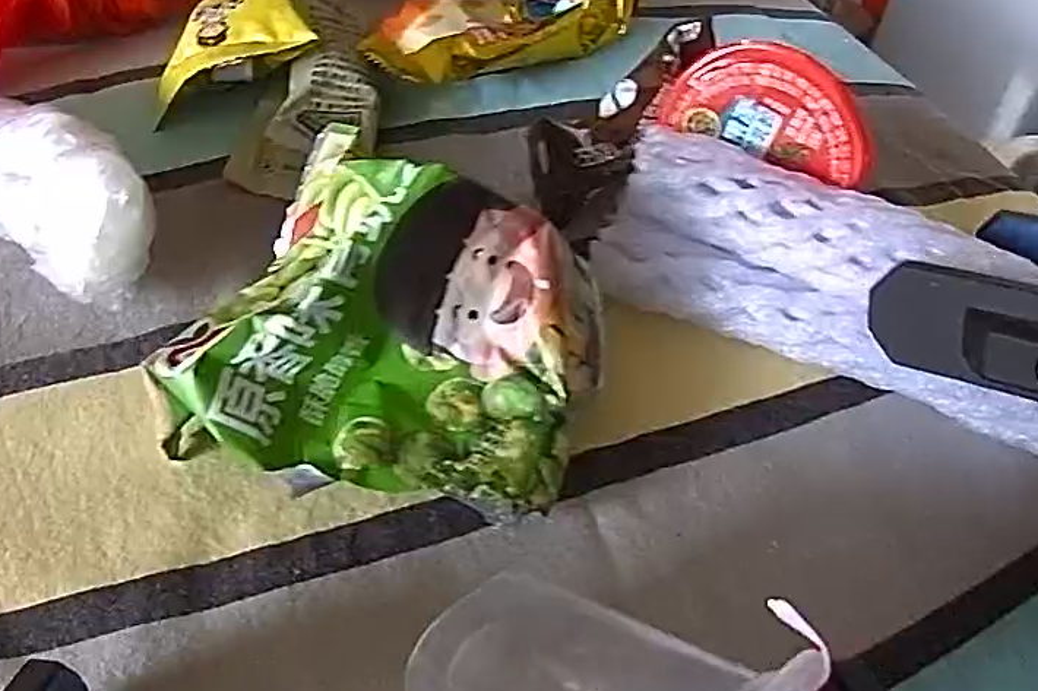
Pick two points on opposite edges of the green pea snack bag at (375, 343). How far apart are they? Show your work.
True size ≈ 4.8 cm
Edges: (351, 480), (408, 163)
Size in pixels = sqrt((408 - 351)^2 + (480 - 163)^2) = 322 px
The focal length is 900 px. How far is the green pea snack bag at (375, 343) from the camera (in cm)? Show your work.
Depth = focal length * true size / size in pixels = 900 * 4.8 / 322 = 13.4 cm
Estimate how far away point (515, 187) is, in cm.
20.2
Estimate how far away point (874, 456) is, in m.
0.16
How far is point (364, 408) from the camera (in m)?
0.14
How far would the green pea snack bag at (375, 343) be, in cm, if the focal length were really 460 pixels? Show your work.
Depth = focal length * true size / size in pixels = 460 * 4.8 / 322 = 6.9 cm
